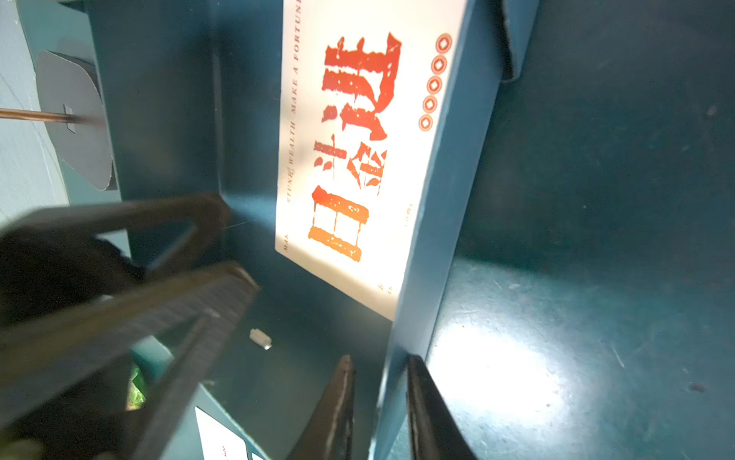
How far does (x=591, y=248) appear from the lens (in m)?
0.099

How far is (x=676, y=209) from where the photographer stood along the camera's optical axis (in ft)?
0.283

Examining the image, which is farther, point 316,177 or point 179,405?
point 316,177

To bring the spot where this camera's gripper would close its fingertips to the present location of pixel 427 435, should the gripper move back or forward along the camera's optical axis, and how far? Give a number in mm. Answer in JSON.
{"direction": "back", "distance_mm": 33}

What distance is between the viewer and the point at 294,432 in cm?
12.8

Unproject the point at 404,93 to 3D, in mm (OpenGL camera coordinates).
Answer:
(14, 55, -115)

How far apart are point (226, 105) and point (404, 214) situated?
0.143 metres

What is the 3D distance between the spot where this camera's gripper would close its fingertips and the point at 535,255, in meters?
0.080

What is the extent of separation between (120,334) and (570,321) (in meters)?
0.155

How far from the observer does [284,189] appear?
0.163m

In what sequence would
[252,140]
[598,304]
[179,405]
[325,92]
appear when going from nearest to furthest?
[179,405] < [598,304] < [325,92] < [252,140]

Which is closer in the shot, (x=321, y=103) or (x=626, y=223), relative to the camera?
(x=626, y=223)

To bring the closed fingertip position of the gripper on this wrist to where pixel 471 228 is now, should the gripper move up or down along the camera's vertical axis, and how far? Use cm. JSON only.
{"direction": "up", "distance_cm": 5.0}

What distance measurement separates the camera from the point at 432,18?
103mm

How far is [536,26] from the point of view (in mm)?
94

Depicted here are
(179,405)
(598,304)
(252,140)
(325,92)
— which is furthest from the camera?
(252,140)

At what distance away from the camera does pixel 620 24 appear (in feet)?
0.278

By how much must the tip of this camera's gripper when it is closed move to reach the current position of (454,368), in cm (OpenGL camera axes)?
(4.3, -1.9, -4.1)

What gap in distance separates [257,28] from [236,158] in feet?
0.249

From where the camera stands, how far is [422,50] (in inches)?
4.27

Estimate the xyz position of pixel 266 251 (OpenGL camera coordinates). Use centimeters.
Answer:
(-7.5, -1.6, -18.4)

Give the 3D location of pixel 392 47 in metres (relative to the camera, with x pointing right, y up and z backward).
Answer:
(0.009, 0.073, -0.113)

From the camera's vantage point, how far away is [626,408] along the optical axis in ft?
0.337

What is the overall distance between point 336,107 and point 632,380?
16.7 cm

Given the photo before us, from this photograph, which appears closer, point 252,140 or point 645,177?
point 645,177

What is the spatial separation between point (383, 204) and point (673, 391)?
13.1 centimetres

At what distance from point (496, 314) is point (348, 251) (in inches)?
3.23
